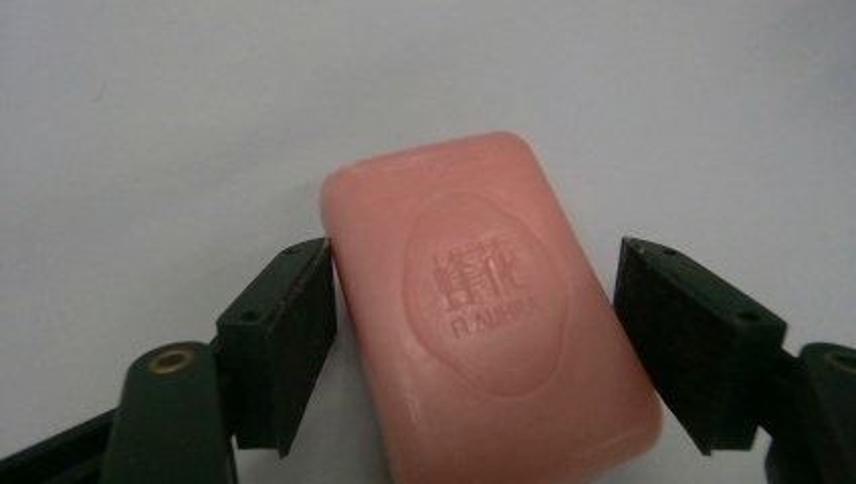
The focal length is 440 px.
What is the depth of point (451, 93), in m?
0.146
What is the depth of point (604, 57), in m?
0.159
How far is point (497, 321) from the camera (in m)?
0.086
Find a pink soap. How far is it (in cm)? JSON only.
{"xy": [511, 392], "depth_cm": 8.1}
